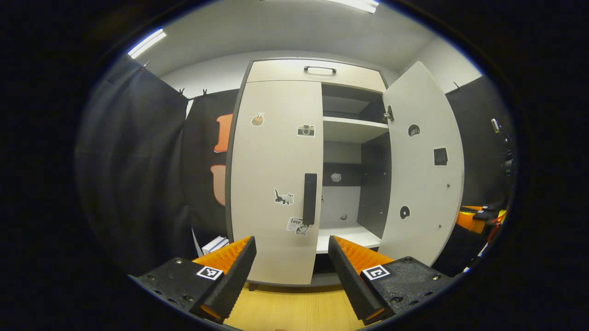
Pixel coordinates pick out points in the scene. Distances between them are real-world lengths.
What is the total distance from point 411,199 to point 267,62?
0.750m

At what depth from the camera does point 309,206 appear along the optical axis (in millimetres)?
367

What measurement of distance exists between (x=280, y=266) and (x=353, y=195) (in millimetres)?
511

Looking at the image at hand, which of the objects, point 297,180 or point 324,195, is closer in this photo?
point 297,180

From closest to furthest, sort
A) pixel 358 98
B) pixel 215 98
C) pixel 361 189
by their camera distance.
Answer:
pixel 358 98 → pixel 361 189 → pixel 215 98

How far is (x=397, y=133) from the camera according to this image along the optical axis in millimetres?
371

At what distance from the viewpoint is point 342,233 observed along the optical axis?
538 mm

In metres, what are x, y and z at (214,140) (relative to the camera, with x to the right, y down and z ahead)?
(-0.595, -0.235, 0.976)

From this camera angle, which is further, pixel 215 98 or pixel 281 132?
pixel 215 98

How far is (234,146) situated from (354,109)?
581mm

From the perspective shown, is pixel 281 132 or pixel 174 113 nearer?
pixel 281 132

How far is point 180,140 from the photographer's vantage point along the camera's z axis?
3.075ft

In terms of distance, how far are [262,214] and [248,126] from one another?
306 mm

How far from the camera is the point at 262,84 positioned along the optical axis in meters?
0.442

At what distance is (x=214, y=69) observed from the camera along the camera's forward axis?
3.655ft

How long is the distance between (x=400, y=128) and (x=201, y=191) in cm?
124.0

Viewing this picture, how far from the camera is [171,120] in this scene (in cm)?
82.1

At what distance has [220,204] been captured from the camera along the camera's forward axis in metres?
0.942

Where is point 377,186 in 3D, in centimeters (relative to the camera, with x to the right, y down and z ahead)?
(34.4, 8.6, 53.1)

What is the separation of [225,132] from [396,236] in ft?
3.875

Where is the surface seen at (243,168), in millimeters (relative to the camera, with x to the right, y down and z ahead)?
(-146, 3, 414)

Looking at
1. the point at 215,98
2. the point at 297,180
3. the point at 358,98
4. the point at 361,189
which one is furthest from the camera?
the point at 215,98

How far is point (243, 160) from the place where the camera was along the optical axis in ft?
1.363
